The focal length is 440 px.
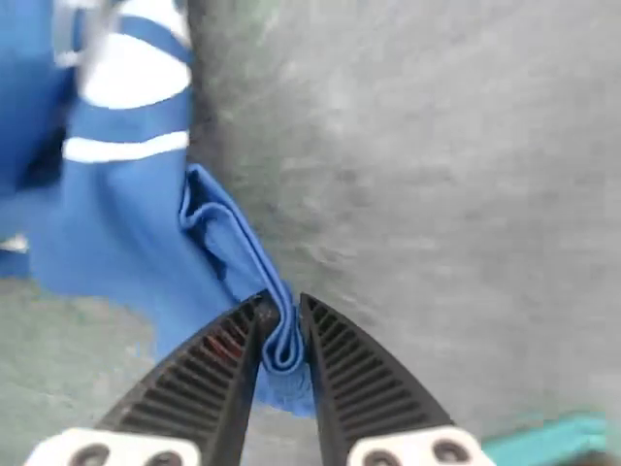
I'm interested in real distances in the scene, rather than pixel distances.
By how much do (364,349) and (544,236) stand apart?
15.4 cm

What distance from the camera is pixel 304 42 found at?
0.582 feet

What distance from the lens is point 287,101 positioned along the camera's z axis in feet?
0.612

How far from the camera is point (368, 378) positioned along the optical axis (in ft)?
0.315

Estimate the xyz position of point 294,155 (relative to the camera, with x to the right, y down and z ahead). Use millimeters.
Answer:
(-12, -35, 196)

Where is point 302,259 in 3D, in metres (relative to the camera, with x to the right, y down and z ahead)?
(-0.009, 0.013, 0.216)

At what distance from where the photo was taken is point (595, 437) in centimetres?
25.5

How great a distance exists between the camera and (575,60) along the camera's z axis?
18.6cm

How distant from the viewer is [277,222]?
20.8 centimetres

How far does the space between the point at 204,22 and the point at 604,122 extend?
17.9cm

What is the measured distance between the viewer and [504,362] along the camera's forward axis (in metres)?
0.247

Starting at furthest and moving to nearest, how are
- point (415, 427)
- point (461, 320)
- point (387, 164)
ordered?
point (461, 320), point (387, 164), point (415, 427)

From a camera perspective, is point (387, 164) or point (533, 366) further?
point (533, 366)

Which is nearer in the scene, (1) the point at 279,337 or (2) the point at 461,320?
(1) the point at 279,337

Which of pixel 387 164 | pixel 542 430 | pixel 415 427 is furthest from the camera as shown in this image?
pixel 542 430

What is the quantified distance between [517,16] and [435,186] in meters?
0.076

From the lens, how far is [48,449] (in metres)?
0.069

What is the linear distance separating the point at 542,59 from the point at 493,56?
2.2 cm

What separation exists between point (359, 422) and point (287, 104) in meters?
0.139

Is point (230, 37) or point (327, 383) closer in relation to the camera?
point (327, 383)

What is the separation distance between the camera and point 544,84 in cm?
19.0

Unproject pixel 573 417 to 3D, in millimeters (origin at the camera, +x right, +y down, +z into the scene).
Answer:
(152, 111, 263)

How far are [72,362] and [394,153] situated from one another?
0.195m
